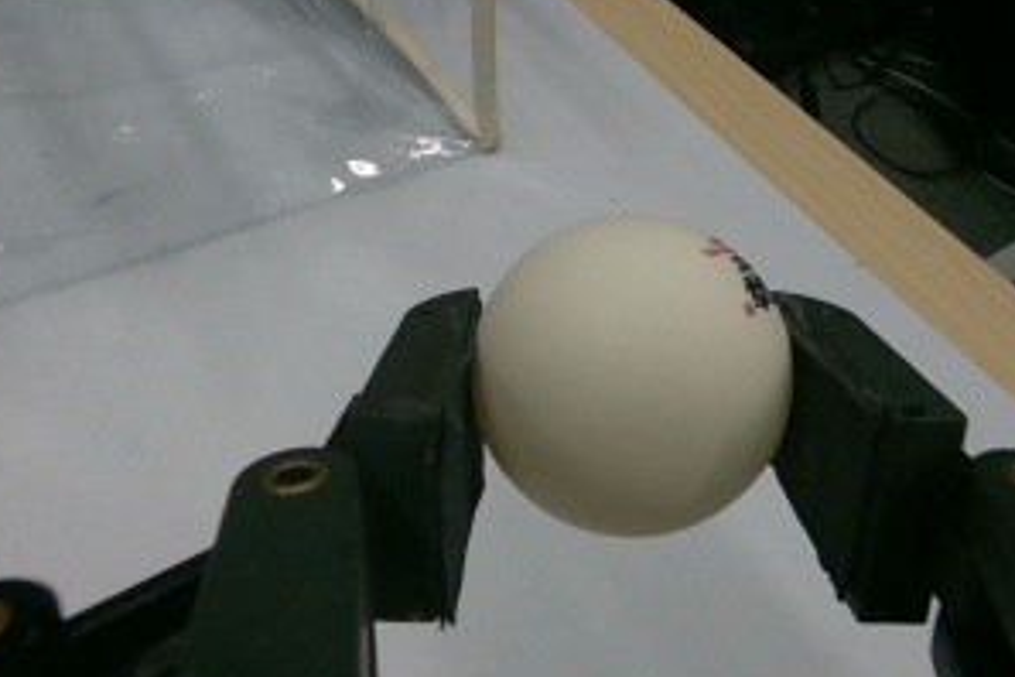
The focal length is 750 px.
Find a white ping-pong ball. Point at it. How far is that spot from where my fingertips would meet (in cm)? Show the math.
Where the fingertips would meet: pixel (621, 350), depth ≈ 11.2 cm
White ping-pong ball: pixel (630, 367), depth ≈ 7.8 cm
Ahead = object depth − fingertip depth = 7.8 − 11.2 = -3.4 cm
Right of the fingertips ≈ -0.2 cm
Down from the fingertips ≈ 0.0 cm
Straight-line distance = √(ahead² + right² + down²) = √((-3.4)² + (-0.2)² + 0.0²) = 3.4 cm
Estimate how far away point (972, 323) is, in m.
0.365
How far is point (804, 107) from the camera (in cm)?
155.1
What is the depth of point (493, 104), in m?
0.337
